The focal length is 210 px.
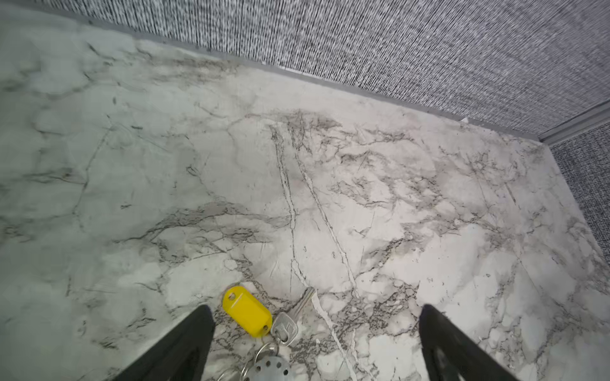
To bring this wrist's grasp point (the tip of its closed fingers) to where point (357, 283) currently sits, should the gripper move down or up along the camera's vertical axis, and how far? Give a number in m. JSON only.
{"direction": "down", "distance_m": 0.040}

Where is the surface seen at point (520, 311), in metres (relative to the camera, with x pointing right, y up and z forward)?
(0.315, -0.166, 0.325)

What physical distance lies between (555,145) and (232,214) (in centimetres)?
88.9

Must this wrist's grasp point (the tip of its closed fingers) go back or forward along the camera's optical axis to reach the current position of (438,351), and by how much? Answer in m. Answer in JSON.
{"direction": "back", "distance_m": 0.025}

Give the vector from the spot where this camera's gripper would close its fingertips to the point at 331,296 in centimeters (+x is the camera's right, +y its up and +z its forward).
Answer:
(1.9, -4.8, 12.9)

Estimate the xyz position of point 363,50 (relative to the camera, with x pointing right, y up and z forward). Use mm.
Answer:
(76, 210, 328)

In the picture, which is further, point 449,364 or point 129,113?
point 129,113

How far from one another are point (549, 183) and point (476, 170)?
0.925 ft

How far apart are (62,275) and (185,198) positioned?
3.62 inches

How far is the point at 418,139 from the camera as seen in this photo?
371mm

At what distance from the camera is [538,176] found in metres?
0.505

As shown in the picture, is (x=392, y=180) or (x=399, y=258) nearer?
(x=399, y=258)

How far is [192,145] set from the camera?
0.219m

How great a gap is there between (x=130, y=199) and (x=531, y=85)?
2.292 feet

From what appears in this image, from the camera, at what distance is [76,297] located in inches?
6.00

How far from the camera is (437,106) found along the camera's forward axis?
453 millimetres

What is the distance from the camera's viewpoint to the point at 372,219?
0.276 metres

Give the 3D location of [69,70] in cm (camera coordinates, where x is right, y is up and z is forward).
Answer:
(-22.9, 11.0, 19.9)

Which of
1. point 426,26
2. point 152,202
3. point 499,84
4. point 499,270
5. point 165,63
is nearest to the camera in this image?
point 152,202

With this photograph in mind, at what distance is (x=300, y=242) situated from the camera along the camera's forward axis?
0.752 ft

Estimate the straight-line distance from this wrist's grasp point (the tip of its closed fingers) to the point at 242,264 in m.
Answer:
0.126

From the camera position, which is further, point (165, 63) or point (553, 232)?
point (553, 232)

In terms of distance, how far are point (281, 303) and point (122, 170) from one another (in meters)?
0.183

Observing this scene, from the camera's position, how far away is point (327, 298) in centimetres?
22.0

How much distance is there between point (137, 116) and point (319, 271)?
23.3cm

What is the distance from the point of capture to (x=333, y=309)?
219 millimetres

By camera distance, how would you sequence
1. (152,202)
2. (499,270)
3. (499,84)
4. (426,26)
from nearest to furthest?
(152,202)
(426,26)
(499,270)
(499,84)
